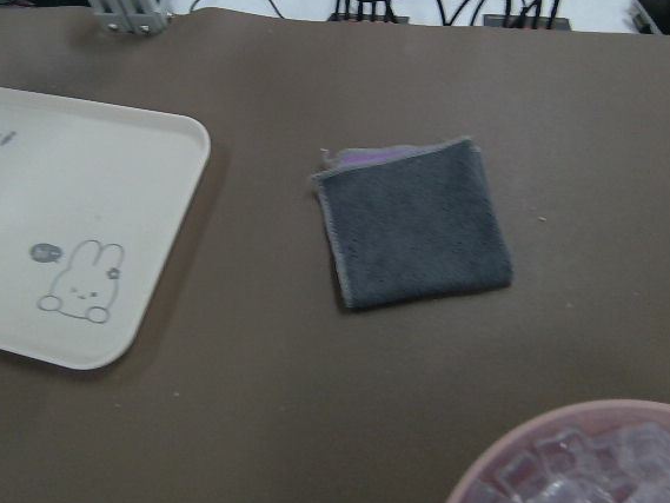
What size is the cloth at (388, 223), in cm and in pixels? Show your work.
Actual size ≈ 12.3 cm
Opposite edges: (327, 232), (493, 208)
Apparent size = sqrt((493 - 327)^2 + (232 - 208)^2) = 168 px
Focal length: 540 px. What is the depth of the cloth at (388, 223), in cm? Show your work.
Distance = focal length * actual size / apparent size = 540 * 12.3 / 168 = 39.5 cm
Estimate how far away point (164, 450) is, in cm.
36.2
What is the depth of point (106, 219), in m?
0.44
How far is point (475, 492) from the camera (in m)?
0.26
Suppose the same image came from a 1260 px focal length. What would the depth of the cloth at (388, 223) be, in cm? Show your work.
Distance = focal length * actual size / apparent size = 1260 * 12.3 / 168 = 92.2 cm
